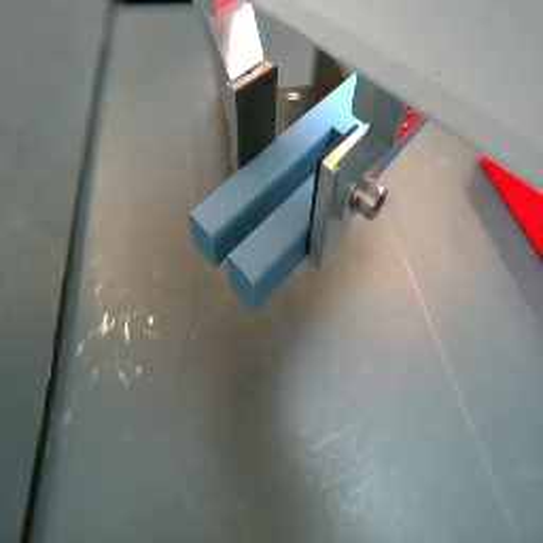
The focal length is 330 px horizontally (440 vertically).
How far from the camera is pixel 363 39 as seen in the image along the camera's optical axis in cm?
6.4

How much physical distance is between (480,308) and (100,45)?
1.371 ft

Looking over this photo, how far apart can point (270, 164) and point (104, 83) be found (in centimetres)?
28.8

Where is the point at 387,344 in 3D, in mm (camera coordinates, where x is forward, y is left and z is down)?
(226, -83, 36)

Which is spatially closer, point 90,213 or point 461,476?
point 461,476

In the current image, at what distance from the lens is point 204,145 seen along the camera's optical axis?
309mm

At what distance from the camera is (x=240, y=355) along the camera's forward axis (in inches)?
8.52

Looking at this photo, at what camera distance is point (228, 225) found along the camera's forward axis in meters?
0.129

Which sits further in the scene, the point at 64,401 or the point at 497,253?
the point at 497,253

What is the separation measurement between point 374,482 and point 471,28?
181 millimetres

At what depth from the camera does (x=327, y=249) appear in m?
0.125

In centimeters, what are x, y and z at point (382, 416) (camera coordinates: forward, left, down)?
(20.3, -7.2, 6.6)

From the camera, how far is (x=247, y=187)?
13.6cm

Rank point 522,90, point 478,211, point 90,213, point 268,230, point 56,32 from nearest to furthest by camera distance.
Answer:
point 522,90 → point 268,230 → point 90,213 → point 478,211 → point 56,32

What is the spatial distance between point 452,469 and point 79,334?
9.40 inches

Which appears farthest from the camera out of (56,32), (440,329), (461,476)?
(56,32)

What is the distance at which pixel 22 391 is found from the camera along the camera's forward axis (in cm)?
17.9

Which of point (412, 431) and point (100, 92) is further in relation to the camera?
point (100, 92)

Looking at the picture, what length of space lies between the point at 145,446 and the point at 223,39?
0.533ft

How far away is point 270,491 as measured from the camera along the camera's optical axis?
0.181m

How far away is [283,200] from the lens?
0.481ft

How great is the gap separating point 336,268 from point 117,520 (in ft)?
0.601

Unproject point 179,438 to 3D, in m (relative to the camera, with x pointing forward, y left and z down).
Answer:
(0.191, 0.050, 0.071)
